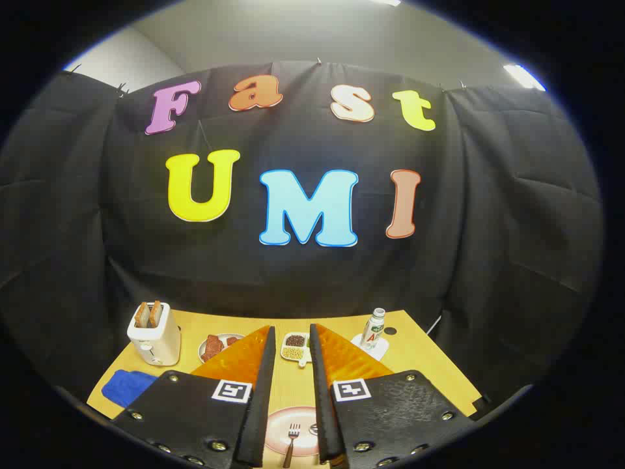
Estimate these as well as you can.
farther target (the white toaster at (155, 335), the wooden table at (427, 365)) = wooden table
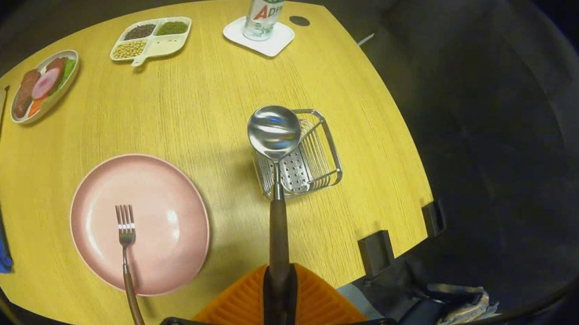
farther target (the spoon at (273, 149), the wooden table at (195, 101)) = wooden table
